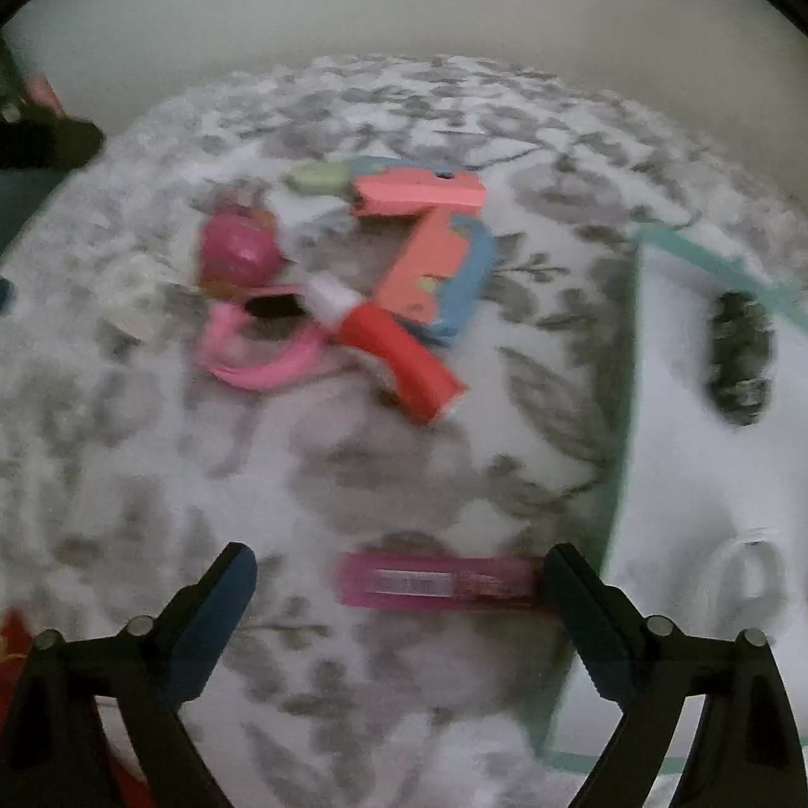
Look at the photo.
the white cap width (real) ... 17 millimetres
